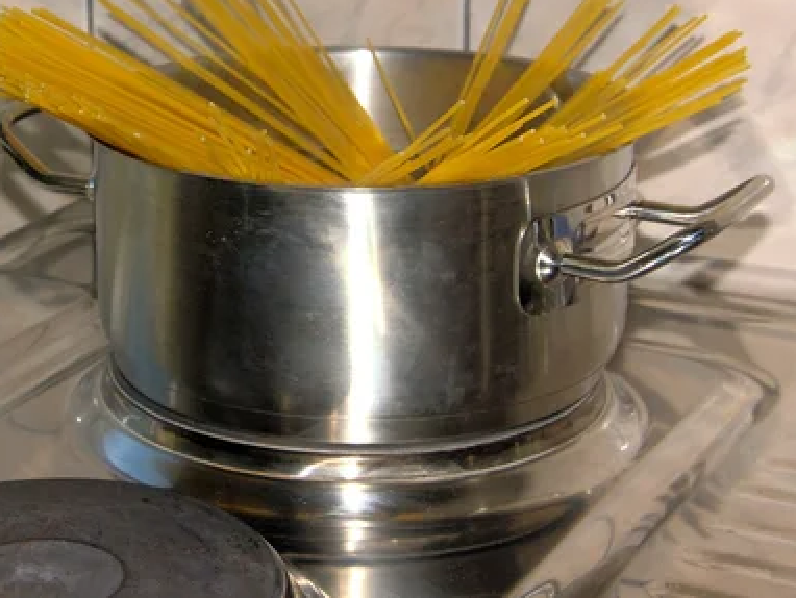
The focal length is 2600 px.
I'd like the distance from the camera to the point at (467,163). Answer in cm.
99.8 cm
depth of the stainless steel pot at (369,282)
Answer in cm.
96.4 cm
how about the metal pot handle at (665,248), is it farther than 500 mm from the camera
Yes
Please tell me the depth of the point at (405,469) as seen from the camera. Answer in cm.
101.3 cm
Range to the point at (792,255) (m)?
1.196 m
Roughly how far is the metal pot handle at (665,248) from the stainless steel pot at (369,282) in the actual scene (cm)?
11.5 cm
